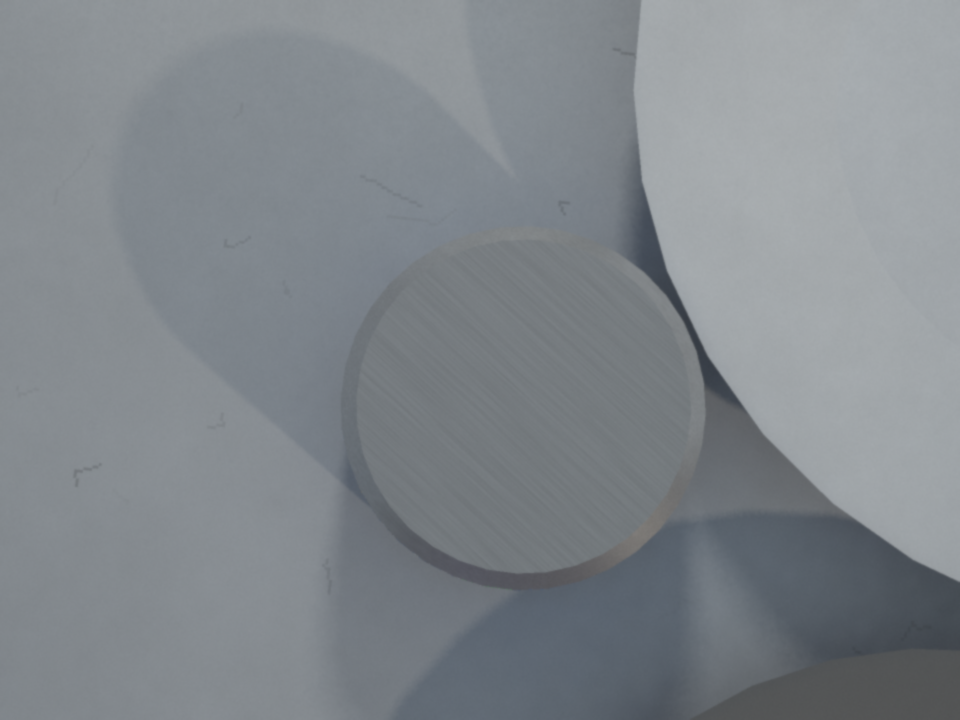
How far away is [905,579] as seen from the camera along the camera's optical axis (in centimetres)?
33.4

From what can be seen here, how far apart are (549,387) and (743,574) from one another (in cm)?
7.6

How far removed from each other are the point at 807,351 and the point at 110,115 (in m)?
0.19

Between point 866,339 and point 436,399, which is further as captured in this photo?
point 866,339

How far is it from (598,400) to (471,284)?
1.57 inches

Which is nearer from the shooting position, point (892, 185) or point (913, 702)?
point (913, 702)

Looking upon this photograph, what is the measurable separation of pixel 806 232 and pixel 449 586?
0.13m

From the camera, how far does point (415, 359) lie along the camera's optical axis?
1.000ft

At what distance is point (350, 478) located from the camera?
13.25 inches

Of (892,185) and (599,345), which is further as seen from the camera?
(892,185)

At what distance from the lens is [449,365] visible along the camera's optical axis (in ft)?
1.00

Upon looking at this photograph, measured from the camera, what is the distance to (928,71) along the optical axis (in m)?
0.34

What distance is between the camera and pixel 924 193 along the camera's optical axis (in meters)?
0.34

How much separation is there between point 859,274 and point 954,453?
0.05 metres

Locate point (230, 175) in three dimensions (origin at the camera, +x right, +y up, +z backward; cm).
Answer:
(-6.5, 4.8, -34.5)

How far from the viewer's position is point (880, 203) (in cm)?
34.1

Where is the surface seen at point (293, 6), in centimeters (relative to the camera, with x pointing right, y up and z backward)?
(-4.9, 9.4, -35.0)

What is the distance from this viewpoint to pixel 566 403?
0.997 feet

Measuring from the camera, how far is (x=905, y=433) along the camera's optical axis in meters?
0.32

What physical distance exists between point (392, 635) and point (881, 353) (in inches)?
5.58

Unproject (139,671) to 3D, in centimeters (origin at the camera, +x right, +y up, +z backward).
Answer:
(-8.5, -7.8, -33.1)
